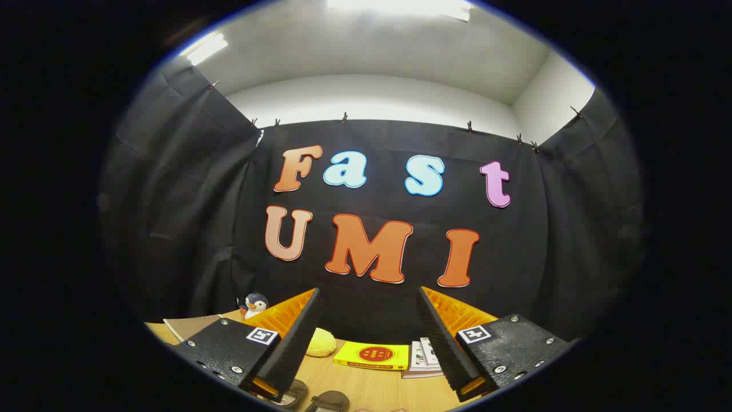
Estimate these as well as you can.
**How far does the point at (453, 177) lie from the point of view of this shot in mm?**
833

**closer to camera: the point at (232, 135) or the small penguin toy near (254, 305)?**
small penguin toy near (254, 305)

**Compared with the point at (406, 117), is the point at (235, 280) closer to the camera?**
yes

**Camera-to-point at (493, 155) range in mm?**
830

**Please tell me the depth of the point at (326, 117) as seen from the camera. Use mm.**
1258

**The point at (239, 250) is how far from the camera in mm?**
938

